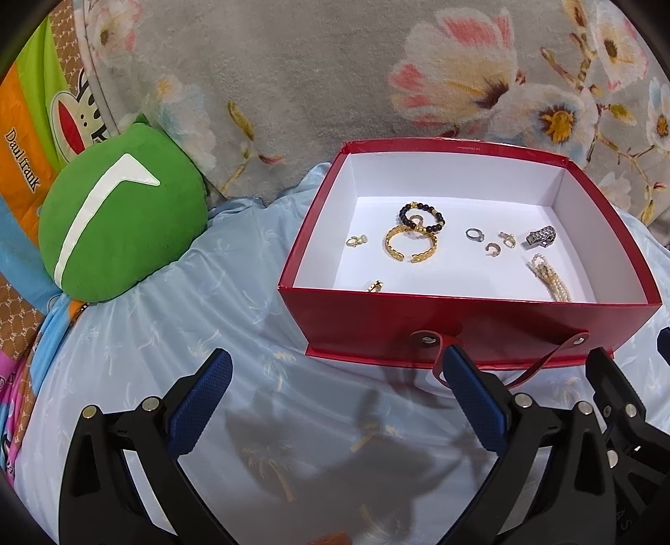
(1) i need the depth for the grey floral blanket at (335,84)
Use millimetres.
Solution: About 274 mm
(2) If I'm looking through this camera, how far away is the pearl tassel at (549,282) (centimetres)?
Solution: About 20.8 cm
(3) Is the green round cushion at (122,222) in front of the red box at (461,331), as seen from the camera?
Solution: No
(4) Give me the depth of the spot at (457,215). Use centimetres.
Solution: About 30.7 cm
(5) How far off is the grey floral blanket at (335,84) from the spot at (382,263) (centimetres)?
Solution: About 24.2 cm
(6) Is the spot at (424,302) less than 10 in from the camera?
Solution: Yes
